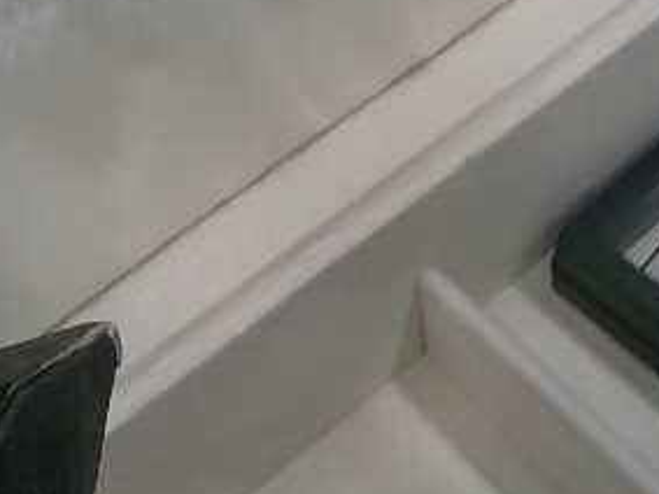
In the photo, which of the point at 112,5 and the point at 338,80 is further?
the point at 338,80

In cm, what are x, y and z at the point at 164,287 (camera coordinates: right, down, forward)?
(-2.8, 0.7, 15.7)

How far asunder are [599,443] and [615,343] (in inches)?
1.80

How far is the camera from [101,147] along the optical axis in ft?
0.47

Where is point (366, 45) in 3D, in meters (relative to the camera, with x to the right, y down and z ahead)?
(0.007, -0.036, 0.163)

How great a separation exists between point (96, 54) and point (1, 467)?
0.08m

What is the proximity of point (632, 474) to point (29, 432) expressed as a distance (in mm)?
103

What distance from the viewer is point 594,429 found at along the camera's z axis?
0.15 metres

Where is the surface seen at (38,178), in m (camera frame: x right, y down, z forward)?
(-0.044, -0.010, 0.139)

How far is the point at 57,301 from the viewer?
0.15 metres

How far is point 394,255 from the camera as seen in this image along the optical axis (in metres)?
0.16

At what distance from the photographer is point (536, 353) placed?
0.20 m

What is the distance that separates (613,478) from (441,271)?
1.95 inches

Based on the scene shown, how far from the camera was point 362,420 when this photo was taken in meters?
0.19

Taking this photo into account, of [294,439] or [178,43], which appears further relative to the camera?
[294,439]

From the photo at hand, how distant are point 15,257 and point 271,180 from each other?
0.05m

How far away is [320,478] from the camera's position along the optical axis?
19.3cm

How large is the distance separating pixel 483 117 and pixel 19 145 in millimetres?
77

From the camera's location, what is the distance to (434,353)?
188 mm

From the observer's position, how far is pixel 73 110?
13.8 centimetres
